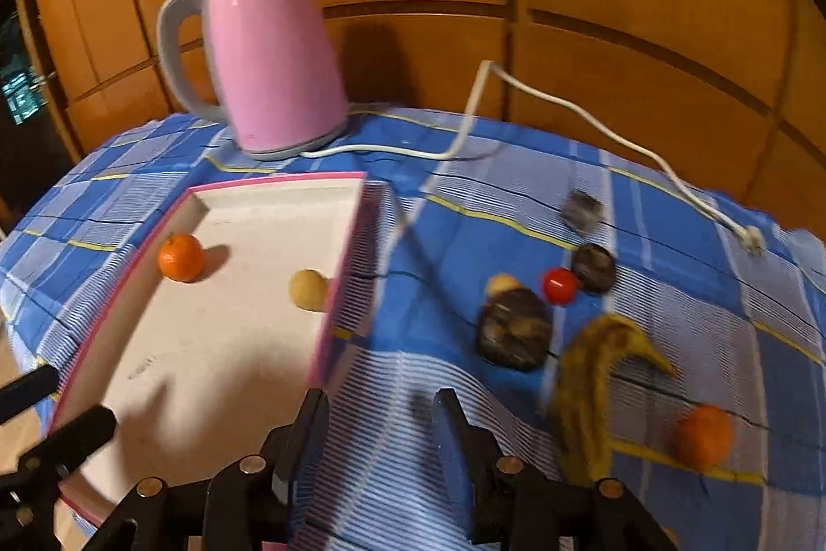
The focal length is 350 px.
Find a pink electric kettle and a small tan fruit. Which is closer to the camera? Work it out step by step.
Pink electric kettle: pixel (274, 58), depth ≈ 28.5 cm
Small tan fruit: pixel (308, 290), depth ≈ 22.0 cm
Depths: 22.0 < 28.5
Closer: small tan fruit
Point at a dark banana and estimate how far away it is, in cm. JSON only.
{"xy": [594, 385], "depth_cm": 15.9}
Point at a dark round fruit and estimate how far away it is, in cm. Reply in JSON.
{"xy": [514, 328], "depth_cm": 18.7}
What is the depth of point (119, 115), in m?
0.74
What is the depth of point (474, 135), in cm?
37.7
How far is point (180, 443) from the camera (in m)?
0.18
